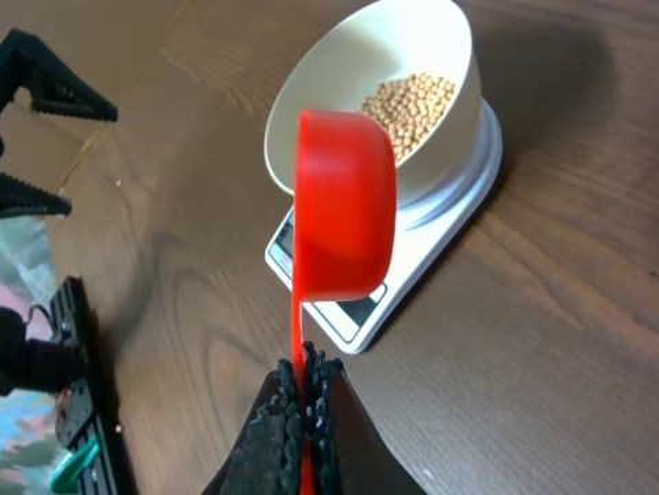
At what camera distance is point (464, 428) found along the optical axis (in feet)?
0.941

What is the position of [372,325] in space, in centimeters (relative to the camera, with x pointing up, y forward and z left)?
(-5.7, 33.4, -3.1)

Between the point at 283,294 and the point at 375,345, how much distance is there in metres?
0.115

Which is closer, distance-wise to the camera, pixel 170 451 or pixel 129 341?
pixel 170 451

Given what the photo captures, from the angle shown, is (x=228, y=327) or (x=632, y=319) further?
(x=228, y=327)

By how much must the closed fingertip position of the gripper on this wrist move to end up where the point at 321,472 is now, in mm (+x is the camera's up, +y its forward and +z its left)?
(2, -31, -7)

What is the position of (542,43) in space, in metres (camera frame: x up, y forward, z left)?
(0.161, 0.363, -0.168)

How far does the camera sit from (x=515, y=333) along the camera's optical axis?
0.957 feet

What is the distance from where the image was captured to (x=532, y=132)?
1.110ft

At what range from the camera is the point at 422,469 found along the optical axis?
292 mm

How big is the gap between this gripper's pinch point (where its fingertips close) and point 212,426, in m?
0.360

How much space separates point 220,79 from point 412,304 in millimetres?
518

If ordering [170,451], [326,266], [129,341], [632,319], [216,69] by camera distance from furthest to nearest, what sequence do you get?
[216,69]
[129,341]
[170,451]
[632,319]
[326,266]

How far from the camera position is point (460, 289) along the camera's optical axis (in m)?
0.324

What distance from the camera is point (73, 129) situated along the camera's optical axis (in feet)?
3.033

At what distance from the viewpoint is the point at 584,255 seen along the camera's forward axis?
286mm

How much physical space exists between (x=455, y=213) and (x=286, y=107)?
0.163 metres

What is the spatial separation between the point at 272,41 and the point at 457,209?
441 millimetres

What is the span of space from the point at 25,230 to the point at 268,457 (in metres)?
1.150

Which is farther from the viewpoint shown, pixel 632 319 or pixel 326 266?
pixel 632 319

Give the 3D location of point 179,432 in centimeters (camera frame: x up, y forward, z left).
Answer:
(-18.6, 43.6, 15.1)

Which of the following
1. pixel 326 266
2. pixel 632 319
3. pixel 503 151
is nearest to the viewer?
pixel 326 266

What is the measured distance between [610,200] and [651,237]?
33 mm

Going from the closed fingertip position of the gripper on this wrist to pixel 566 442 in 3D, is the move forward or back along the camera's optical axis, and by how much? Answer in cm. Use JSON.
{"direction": "forward", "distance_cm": 16.0}

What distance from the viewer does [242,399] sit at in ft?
1.325

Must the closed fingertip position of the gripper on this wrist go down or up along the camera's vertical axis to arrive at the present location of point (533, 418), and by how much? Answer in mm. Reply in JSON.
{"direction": "down", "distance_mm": 65}

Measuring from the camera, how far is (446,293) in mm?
328
